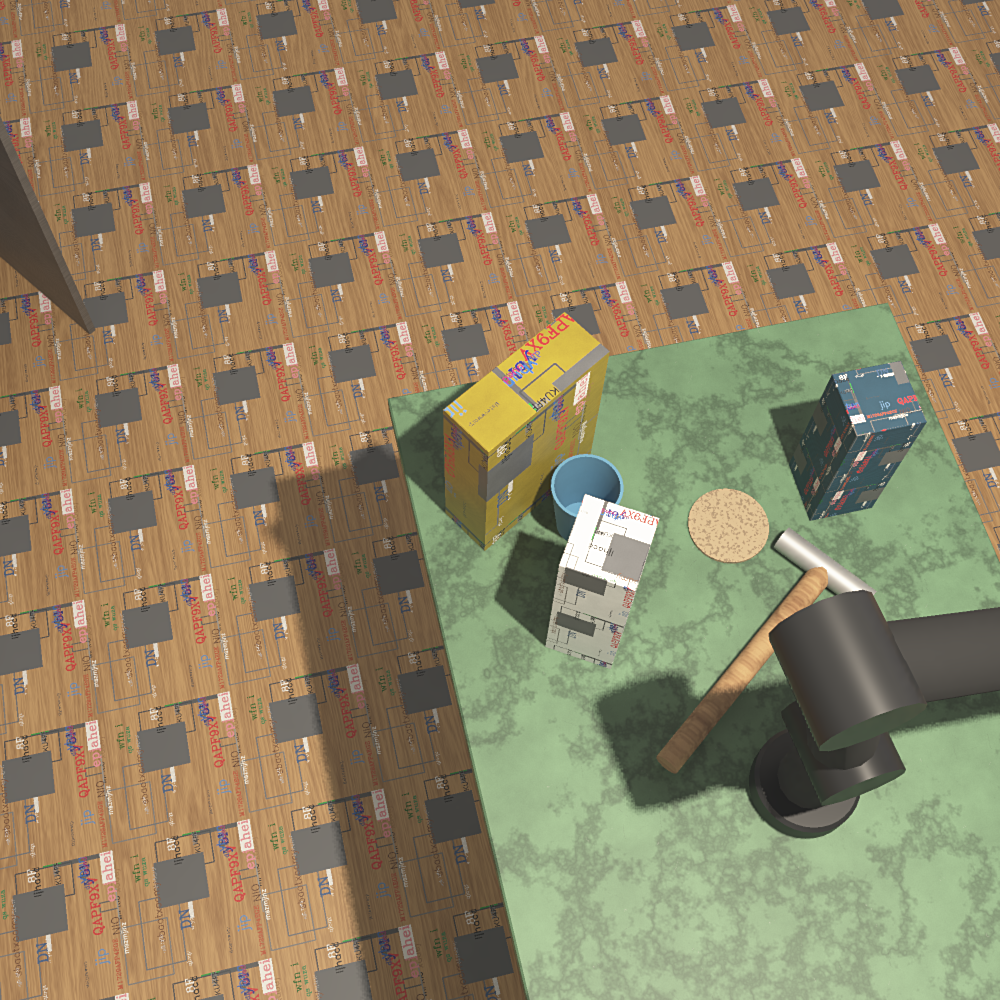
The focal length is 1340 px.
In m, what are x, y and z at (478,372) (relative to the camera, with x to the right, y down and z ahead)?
(-0.039, -0.231, 2.432)

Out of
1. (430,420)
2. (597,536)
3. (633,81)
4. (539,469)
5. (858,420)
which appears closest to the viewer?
(597,536)

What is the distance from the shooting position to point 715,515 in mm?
1429

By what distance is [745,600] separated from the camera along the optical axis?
4.568ft

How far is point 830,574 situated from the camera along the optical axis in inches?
54.36

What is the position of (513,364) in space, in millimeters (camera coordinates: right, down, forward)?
(13, -126, 1248)

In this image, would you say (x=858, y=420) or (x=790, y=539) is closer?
(x=858, y=420)

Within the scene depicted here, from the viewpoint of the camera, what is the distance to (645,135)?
2682 millimetres

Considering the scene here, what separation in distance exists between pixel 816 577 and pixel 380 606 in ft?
3.297

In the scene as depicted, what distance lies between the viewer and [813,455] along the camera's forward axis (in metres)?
1.383

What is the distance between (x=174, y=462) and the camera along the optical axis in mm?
2337

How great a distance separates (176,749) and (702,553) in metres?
1.063

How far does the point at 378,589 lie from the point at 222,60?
47.77 inches

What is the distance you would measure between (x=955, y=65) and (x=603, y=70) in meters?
0.734

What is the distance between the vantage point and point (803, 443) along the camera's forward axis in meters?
1.405

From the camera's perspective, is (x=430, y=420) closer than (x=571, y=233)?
Yes

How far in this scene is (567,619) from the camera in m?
1.277

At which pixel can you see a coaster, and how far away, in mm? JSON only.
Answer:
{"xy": [728, 526], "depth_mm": 1424}
